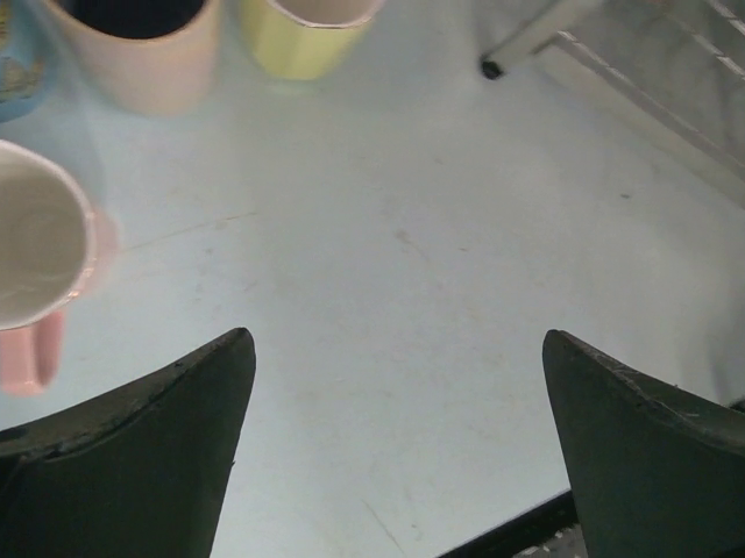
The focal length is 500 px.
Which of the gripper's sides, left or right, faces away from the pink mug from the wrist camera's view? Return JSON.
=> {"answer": "right"}
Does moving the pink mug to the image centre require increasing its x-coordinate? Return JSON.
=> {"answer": "yes"}
